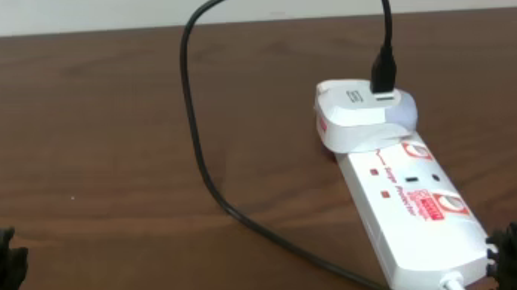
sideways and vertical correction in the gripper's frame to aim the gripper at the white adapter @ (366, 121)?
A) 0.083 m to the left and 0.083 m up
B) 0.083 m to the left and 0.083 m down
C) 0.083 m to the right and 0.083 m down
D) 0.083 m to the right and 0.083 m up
C) 0.083 m to the right and 0.083 m down
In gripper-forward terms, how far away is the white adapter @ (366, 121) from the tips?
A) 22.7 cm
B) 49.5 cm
A) 22.7 cm
